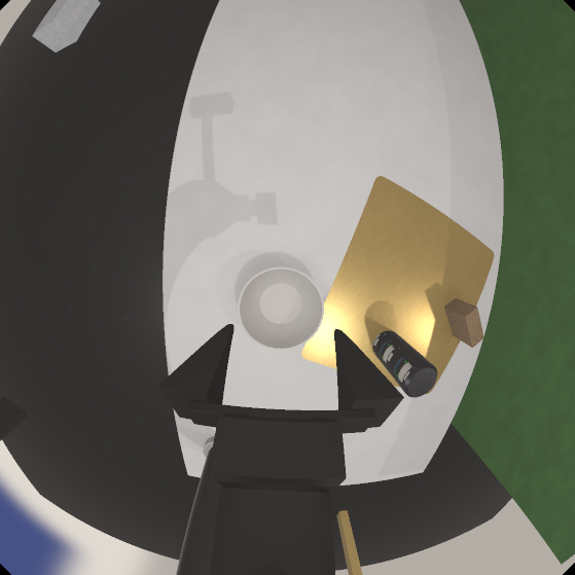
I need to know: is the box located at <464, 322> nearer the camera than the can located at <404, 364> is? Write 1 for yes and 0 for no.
0

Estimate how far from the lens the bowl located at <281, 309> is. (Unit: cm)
~38.4 centimetres

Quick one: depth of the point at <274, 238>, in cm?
~36.7 centimetres

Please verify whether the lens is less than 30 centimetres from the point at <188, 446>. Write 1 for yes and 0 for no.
0

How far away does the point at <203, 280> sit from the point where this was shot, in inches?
~14.8 inches

